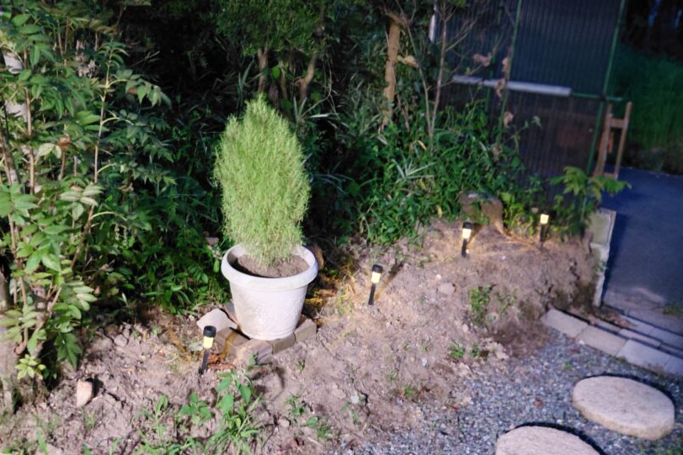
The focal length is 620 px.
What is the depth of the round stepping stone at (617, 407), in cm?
210.4
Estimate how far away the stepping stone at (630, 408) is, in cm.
210.4
